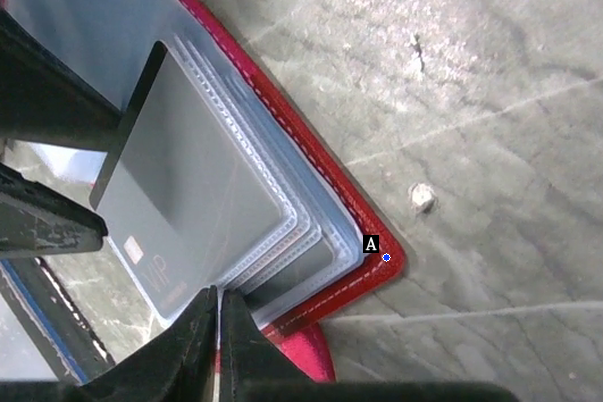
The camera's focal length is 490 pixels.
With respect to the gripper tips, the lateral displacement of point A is 4.0 cm to the right.
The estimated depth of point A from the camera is 11.3 cm.
